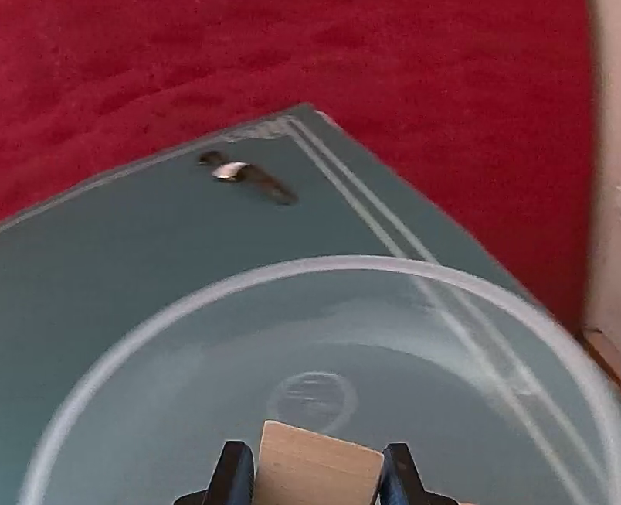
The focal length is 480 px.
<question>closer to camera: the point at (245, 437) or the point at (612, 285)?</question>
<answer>the point at (245, 437)</answer>
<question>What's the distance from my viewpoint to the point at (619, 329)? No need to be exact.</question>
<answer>0.79 m</answer>
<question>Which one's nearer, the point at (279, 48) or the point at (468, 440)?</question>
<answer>the point at (468, 440)</answer>
